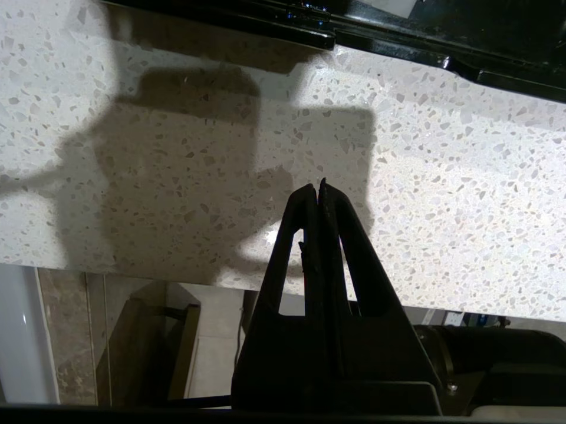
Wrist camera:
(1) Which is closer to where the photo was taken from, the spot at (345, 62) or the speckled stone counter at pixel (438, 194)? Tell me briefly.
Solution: Closer: the spot at (345, 62)
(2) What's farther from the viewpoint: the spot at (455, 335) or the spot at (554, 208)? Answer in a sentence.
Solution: The farther one is the spot at (455, 335).
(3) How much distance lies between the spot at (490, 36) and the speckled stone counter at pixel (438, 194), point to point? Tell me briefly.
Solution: About 7.3 centimeters, straight-line.
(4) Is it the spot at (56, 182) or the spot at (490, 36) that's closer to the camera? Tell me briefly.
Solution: Looks like the spot at (490, 36).
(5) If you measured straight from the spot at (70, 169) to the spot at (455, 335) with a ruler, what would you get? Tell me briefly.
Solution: approx 41.4 centimeters
